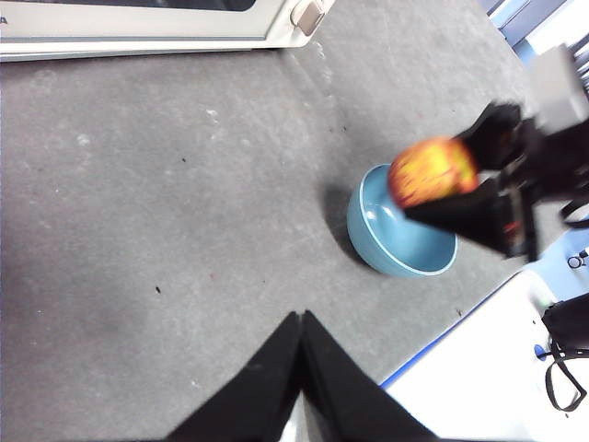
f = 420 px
Gripper aimed at the apple, within 47 mm?
(1) No
(2) Yes
Answer:
(1)
How far forward along the tool axis does the bowl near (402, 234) sit relative to the gripper's fingertips?
(1) 665 mm
(2) 158 mm
(3) 325 mm
(4) 1363 mm
Answer:
(3)
The bowl, relative to the gripper: left side or right side?
(1) left
(2) right
Answer:
(2)
how far do the fingers have to go forward to get to the apple
(1) 148 mm
(2) 103 mm
(3) 214 mm
Answer:
(3)
